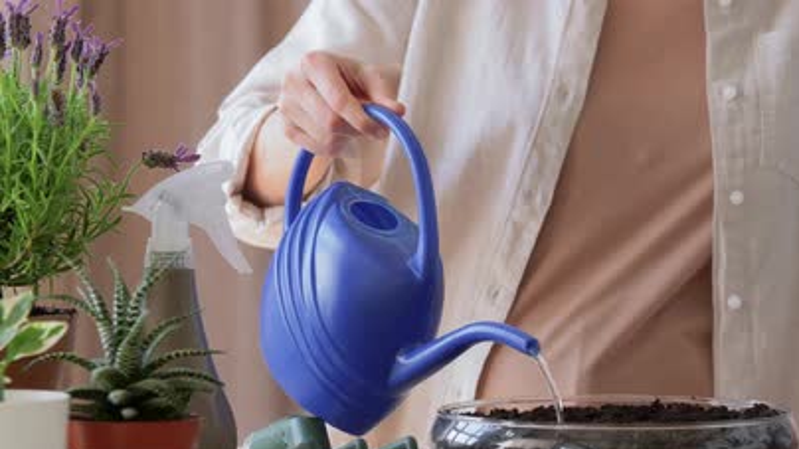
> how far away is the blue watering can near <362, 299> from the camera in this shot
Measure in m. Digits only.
1.78
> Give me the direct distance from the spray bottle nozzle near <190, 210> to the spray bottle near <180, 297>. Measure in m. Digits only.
0.07
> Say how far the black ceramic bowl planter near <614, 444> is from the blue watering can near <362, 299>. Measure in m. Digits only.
0.24
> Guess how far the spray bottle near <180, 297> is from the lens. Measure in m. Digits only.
1.71
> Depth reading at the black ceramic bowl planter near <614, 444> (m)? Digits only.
1.69
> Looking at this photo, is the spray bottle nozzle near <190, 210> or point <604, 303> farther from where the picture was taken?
point <604, 303>
